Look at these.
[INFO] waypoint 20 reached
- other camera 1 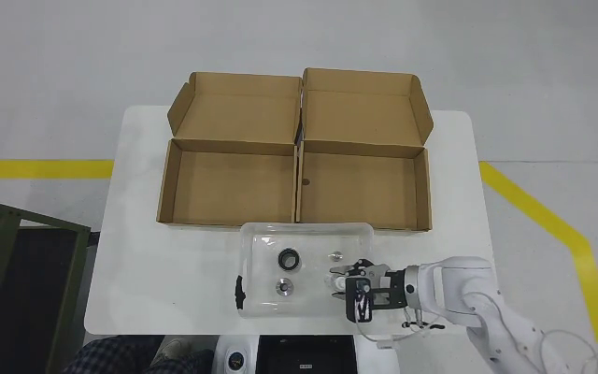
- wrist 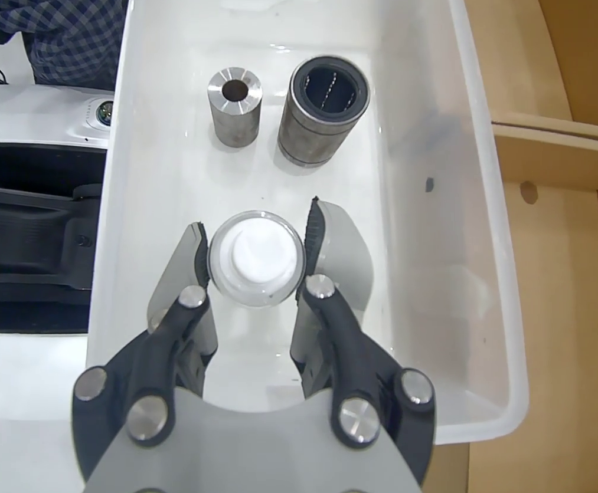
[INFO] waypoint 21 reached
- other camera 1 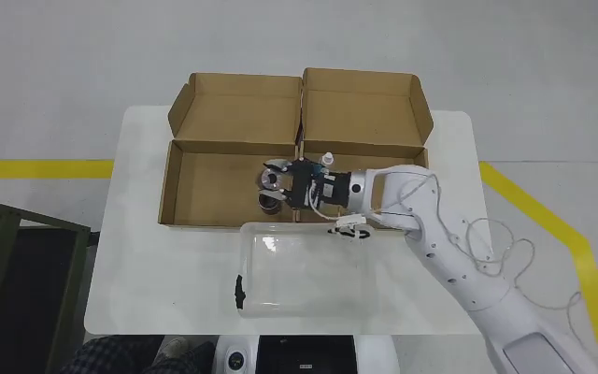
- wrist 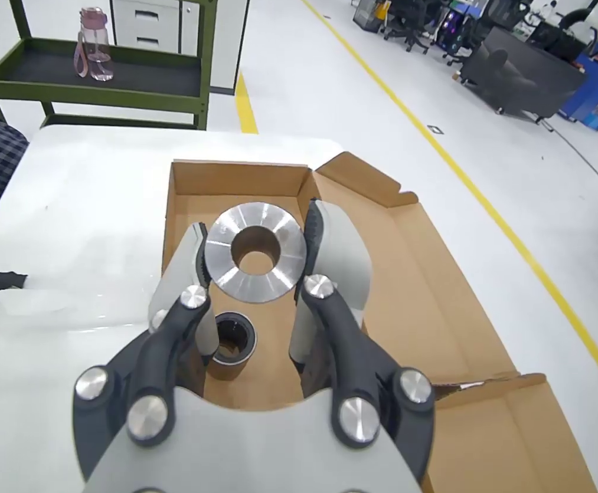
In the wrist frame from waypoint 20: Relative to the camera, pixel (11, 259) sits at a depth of 0.441 metres.
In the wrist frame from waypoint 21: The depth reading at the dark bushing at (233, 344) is 0.293 metres.
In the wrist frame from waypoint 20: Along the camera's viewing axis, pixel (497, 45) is 0.286 metres out.
